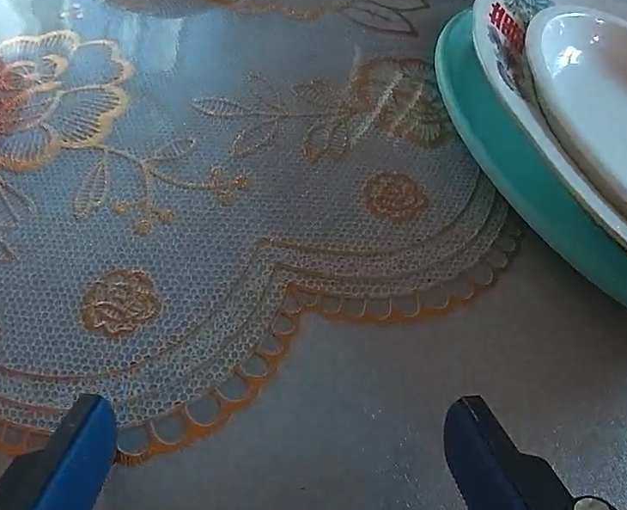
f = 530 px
Operator: The spot at pixel <506, 257> is how far from the camera, in cm?
Robot: 16.9 cm.
Operator: Tell me: the spot at pixel <61, 88> or the spot at pixel <292, 361>, which is nearer the camera?
Robot: The spot at pixel <292, 361>.
Operator: Length of the straight line joining the spot at pixel <502, 435> and the spot at pixel <604, 393>, in cm?
Robot: 7.5 cm.
Operator: What depth would a depth sensor at the camera report for the spot at pixel <479, 482>, in cm?
Robot: 9.4 cm.
Operator: Give me the depth of the spot at pixel <502, 435>. Report lengths in cm.
Robot: 9.6 cm.
